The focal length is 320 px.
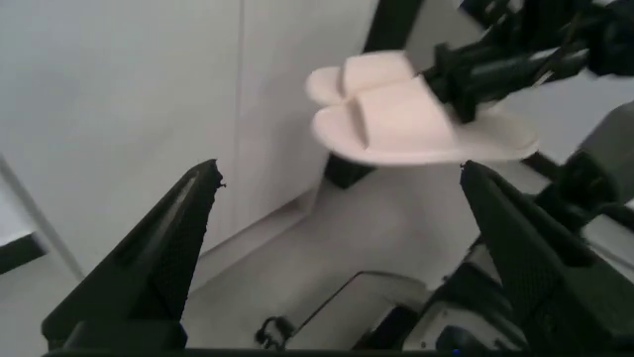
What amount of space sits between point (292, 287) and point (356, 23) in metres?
0.539

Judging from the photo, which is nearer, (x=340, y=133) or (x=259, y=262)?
(x=340, y=133)

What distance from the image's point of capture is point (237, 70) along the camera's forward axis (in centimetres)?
36.1

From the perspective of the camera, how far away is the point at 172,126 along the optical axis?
0.339 metres

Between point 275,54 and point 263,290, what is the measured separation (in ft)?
1.632

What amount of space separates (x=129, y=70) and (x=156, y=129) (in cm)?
6.7

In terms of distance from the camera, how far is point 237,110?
0.396 metres

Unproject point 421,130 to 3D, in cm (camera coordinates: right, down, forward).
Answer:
(7.8, -3.7, 23.9)

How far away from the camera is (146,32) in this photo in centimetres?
26.6

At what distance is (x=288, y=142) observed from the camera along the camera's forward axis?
1.724 feet

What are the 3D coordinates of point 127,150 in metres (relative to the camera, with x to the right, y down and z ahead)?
(-0.183, -0.030, 0.315)

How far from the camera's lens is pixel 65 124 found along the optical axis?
259 millimetres

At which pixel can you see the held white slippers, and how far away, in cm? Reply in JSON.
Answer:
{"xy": [416, 119], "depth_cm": 24.0}

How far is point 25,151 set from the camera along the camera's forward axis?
9.78 inches

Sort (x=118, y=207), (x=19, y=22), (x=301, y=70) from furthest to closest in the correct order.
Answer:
(x=301, y=70) > (x=118, y=207) > (x=19, y=22)

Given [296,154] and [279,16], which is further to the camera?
[296,154]

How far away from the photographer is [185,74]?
0.316 m

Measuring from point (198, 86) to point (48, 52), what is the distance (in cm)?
12.8
